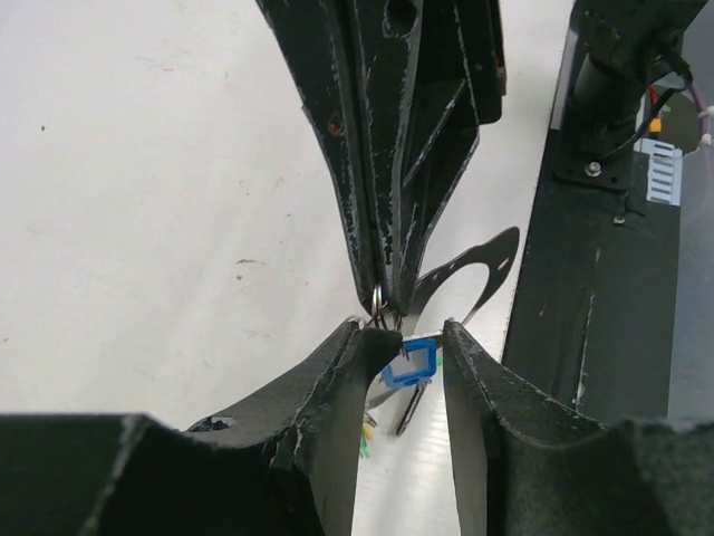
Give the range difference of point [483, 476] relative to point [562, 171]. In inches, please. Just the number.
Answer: -14.7
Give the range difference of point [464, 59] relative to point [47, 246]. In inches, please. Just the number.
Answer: -12.5
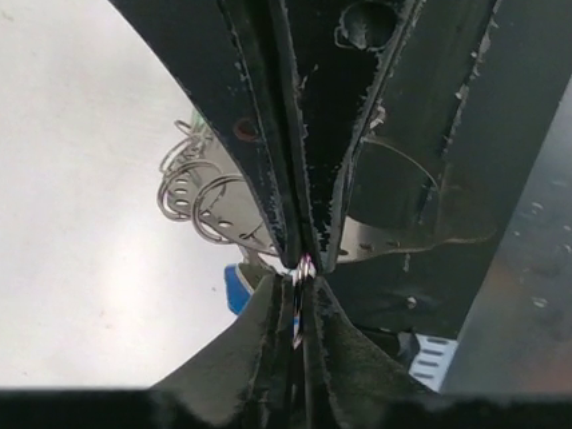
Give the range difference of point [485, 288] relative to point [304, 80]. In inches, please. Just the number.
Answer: 13.8
